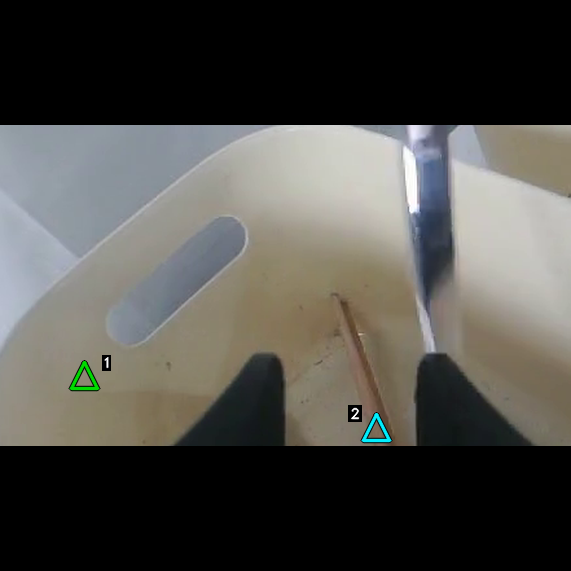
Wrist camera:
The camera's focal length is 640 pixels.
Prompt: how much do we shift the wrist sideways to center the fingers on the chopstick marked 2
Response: Right by 1.6 cm

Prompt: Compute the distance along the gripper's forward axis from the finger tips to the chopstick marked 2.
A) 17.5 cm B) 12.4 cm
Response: A)

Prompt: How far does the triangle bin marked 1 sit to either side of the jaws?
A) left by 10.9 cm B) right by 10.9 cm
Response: A)

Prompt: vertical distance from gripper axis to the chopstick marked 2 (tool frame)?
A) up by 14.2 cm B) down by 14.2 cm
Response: B)

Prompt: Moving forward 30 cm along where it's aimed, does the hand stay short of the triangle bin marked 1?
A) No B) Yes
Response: A)

